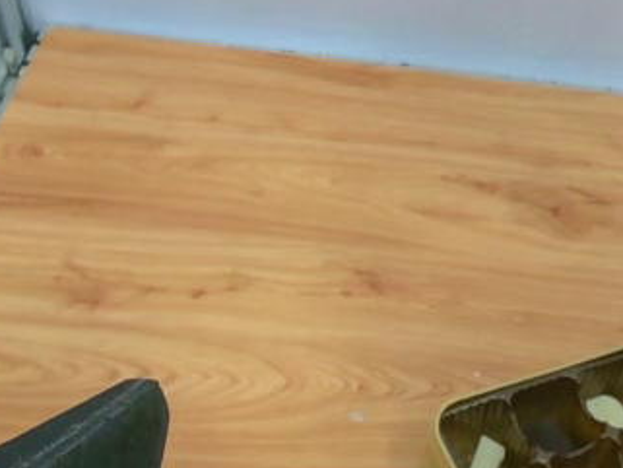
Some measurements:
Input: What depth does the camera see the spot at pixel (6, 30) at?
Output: 75.3 centimetres.
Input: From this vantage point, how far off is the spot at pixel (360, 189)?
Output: 63.0 centimetres.
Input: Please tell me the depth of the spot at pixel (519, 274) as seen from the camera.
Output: 57.5 centimetres.
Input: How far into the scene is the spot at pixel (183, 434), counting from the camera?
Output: 48.8 centimetres.
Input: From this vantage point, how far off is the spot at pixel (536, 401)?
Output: 45.2 centimetres.
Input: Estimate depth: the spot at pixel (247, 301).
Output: 55.3 centimetres.
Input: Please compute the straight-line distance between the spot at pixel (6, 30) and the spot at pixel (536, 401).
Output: 55.0 centimetres.
